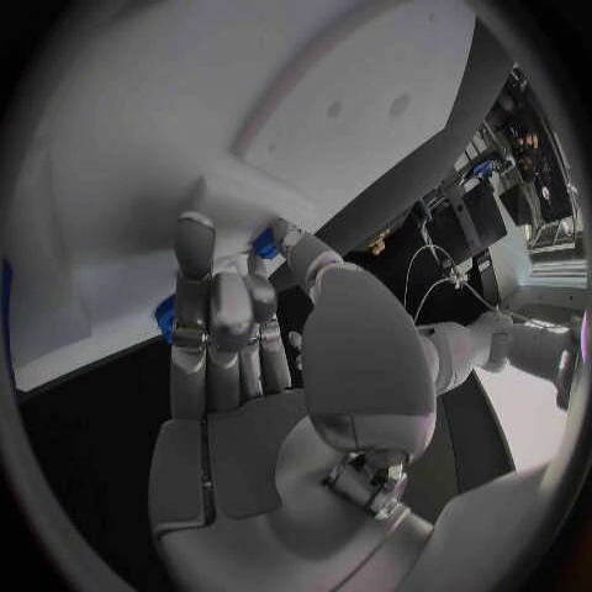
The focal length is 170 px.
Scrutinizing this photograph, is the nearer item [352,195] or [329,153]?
[329,153]

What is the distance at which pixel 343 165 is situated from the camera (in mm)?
106

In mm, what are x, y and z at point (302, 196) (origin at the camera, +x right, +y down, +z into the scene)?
(9, -61, 120)

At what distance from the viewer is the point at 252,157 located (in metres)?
0.062

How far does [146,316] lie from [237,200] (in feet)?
0.451

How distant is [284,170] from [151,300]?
135 mm

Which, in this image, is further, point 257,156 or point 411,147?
point 411,147

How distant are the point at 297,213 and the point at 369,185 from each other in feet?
0.369

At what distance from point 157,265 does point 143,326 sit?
0.099 meters

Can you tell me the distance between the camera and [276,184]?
93 mm

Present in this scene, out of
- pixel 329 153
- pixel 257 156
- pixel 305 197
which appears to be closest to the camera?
pixel 257 156

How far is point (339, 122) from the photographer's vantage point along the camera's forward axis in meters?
0.066

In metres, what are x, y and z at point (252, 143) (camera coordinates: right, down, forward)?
(-0.016, -0.050, 0.056)

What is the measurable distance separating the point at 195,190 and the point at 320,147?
6.8 centimetres

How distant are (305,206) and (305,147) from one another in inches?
2.43

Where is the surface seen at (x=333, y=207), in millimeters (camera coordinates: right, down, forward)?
(47, -78, 172)

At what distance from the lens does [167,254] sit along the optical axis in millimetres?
88

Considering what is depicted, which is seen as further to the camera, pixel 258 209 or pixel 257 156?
pixel 258 209

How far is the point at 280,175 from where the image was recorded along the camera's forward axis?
3.26 inches

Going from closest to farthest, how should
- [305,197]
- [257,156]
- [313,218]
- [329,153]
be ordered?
[257,156]
[329,153]
[305,197]
[313,218]

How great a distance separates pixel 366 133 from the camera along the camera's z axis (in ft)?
0.271

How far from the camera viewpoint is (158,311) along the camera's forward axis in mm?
130

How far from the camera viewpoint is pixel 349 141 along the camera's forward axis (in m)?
0.083
